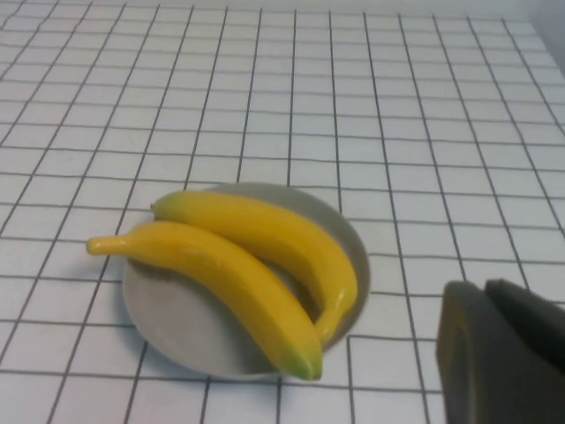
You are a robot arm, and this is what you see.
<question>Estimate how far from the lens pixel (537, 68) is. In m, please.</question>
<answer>I'd say 0.658 m.</answer>
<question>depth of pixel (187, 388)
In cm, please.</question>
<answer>36.3 cm from the camera.</answer>
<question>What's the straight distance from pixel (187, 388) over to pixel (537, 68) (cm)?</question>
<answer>~56.3 cm</answer>
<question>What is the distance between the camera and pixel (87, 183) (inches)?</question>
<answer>Maybe 19.8 in.</answer>
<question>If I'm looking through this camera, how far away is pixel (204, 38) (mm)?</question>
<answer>It's roughly 702 mm from the lens.</answer>
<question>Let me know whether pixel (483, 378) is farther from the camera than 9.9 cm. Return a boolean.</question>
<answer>False</answer>
